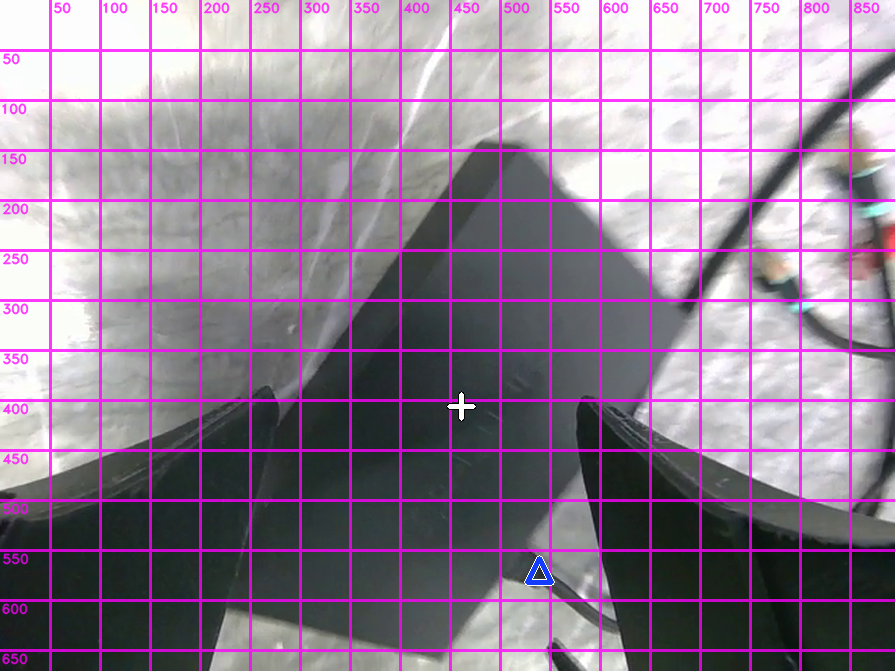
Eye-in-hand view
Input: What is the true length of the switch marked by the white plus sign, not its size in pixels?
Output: 6 inches.
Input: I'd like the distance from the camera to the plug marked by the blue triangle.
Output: 9 inches.
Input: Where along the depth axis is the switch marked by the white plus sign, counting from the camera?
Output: 7 inches.
